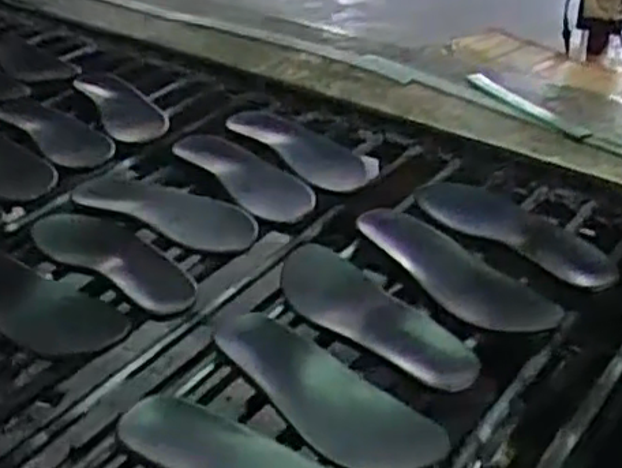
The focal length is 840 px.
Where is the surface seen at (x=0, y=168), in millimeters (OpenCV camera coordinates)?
(-446, -94, 1191)

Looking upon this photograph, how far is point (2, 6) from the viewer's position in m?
1.72

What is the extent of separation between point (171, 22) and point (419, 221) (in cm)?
70.5

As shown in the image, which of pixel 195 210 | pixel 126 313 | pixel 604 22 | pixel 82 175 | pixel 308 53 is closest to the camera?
pixel 126 313

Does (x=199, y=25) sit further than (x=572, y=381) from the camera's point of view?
Yes

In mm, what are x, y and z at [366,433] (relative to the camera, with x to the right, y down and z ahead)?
(48, 172, 742)

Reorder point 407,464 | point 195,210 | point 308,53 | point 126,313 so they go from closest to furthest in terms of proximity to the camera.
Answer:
1. point 407,464
2. point 126,313
3. point 195,210
4. point 308,53

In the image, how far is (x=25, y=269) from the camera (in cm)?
96.6

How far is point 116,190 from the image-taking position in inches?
43.46

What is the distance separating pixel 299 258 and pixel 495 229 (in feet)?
0.80

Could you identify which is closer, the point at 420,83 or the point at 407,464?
the point at 407,464

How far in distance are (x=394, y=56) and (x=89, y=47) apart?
565mm

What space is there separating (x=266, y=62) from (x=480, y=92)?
1.148 feet

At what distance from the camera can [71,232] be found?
1028 mm

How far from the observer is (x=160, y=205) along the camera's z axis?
3.469 feet

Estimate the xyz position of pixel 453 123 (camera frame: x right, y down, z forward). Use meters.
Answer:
(0.199, -0.155, 1.175)

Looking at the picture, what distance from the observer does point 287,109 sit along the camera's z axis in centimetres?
125.0

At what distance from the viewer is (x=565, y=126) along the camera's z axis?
3.848 feet

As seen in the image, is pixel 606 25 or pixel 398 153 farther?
pixel 606 25

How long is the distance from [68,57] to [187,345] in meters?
0.76

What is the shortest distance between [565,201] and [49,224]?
2.145 ft

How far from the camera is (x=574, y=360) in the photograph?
3.725 feet

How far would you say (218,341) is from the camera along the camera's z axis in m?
0.83
